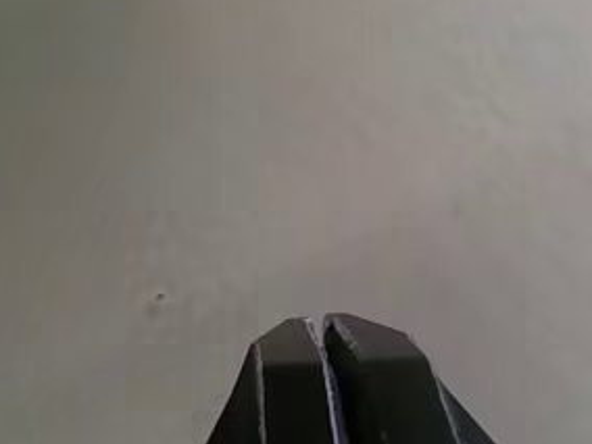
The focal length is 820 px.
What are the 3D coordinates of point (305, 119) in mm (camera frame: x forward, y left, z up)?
(164, -2, 20)

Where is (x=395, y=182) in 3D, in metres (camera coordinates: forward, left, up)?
(0.155, -0.018, 0.007)

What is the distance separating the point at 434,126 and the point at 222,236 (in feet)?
0.157

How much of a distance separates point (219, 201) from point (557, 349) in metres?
0.065

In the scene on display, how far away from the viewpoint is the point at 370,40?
0.582 ft

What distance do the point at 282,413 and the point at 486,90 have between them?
113 millimetres

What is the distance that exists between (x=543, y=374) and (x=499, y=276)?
0.020 metres

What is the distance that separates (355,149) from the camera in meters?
0.160

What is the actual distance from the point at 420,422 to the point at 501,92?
0.365ft

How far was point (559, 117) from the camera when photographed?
0.163 metres

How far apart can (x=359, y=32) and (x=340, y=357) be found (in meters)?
0.113

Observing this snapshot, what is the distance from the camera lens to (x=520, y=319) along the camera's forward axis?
0.444 ft

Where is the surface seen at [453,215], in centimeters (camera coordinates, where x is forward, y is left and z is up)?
(14.9, -2.8, 0.1)

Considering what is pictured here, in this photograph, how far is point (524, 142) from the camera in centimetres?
16.0

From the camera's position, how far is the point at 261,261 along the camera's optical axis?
144mm

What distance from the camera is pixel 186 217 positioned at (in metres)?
0.151

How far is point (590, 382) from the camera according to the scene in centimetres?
12.8

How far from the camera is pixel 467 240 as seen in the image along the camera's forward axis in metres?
0.146
